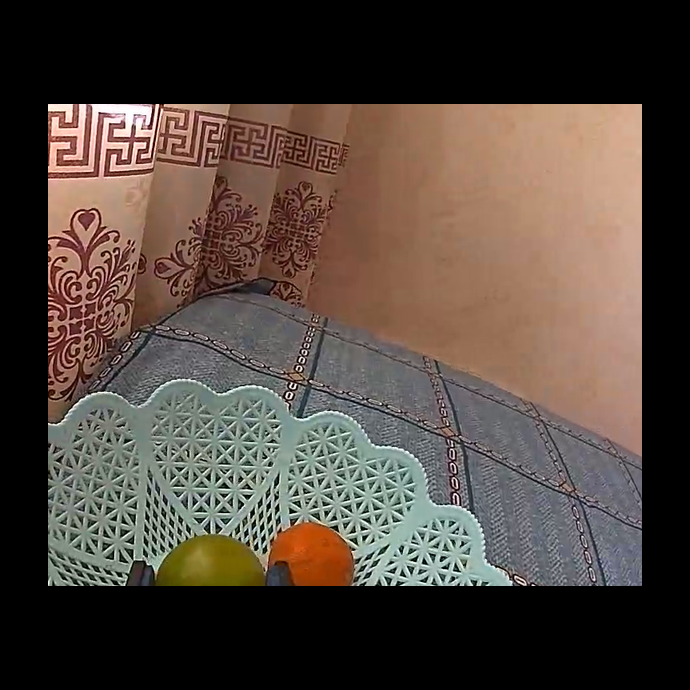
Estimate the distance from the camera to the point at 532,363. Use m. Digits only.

1.139

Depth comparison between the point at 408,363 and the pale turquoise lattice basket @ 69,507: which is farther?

point at 408,363

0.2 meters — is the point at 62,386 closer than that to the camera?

No.

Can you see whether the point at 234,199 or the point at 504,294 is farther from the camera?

point at 504,294

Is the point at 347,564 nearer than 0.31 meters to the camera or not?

Yes.

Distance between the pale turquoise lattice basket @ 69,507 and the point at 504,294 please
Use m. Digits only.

1.063

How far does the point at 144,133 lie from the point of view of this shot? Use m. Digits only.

0.270

